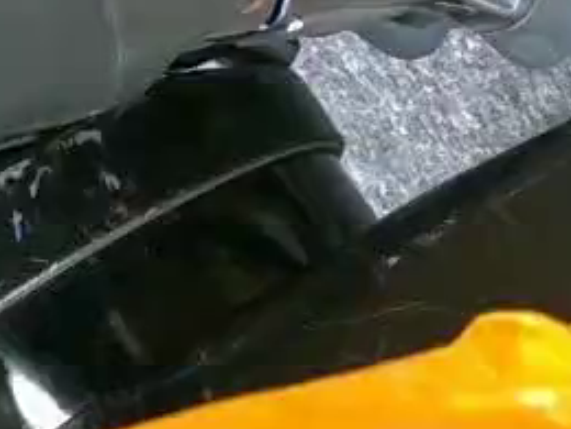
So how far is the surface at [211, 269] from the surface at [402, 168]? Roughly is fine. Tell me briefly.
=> Approximately 0.46 metres.
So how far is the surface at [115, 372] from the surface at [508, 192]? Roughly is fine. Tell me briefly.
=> Approximately 0.08 metres.
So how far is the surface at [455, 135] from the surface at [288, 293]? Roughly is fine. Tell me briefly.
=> Approximately 0.44 metres.
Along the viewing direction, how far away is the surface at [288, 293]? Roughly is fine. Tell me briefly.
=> About 0.15 metres from the camera.
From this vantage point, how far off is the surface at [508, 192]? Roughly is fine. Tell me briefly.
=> Looks like 0.17 metres.
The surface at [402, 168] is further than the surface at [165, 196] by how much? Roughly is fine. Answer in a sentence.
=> The gap is 0.45 metres.
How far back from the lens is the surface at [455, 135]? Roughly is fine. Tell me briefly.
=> About 0.58 metres from the camera.
